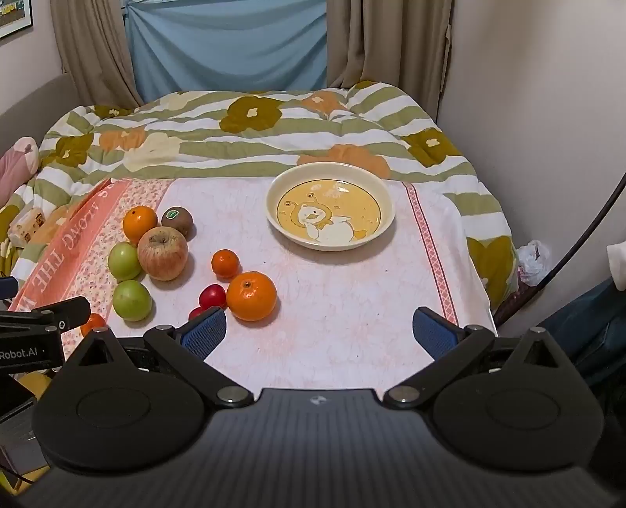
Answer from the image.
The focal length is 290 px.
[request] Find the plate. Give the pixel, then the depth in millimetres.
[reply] <387, 199>, 449 mm
